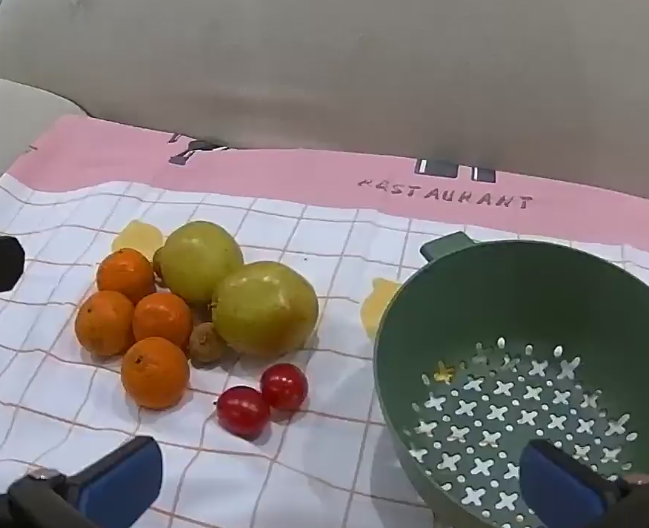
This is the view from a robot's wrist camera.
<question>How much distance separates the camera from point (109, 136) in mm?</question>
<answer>approximately 633 millimeters</answer>
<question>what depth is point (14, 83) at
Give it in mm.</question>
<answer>approximately 680 millimeters</answer>
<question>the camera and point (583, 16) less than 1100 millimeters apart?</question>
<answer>yep</answer>
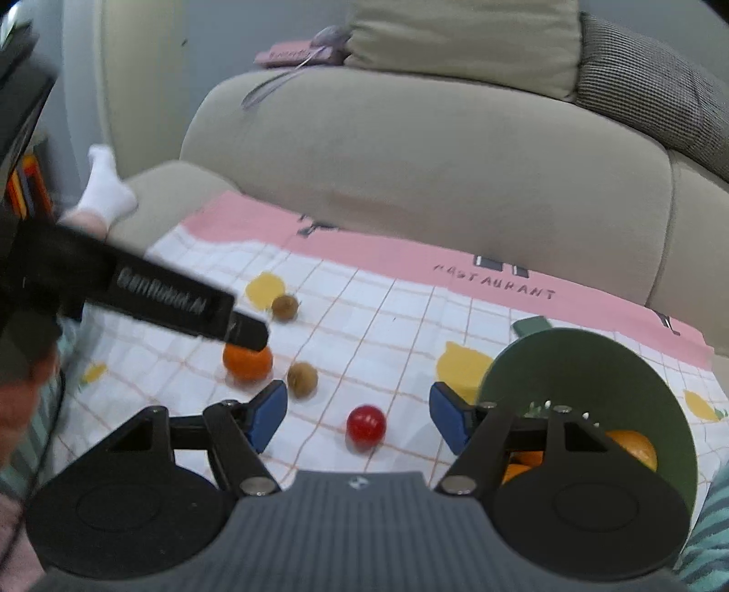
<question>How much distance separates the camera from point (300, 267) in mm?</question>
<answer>approximately 422 millimeters</answer>
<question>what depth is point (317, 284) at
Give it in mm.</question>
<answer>approximately 396 millimeters</answer>
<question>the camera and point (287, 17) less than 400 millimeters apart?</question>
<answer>nope</answer>
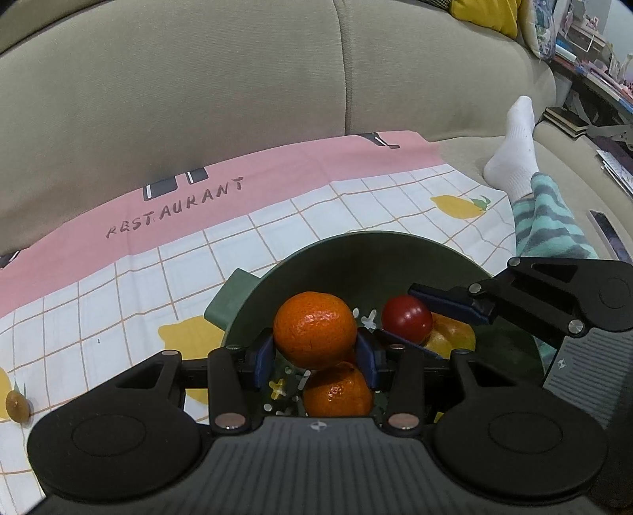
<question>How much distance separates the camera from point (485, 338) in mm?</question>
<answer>approximately 181 millimeters</answer>
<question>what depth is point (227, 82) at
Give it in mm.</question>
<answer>approximately 306 millimeters</answer>
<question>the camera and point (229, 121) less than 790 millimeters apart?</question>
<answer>yep</answer>
